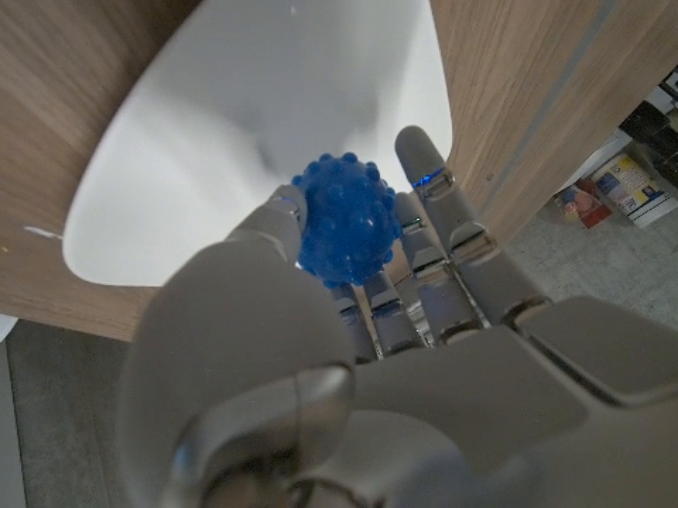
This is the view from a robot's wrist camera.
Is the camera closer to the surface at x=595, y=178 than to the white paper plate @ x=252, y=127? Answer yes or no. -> no
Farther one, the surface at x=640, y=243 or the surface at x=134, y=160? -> the surface at x=640, y=243
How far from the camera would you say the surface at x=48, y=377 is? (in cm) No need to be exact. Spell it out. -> one hundred one centimetres
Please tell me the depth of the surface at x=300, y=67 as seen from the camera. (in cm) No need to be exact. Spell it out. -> fourteen centimetres
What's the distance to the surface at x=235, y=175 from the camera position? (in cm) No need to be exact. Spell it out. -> seventeen centimetres
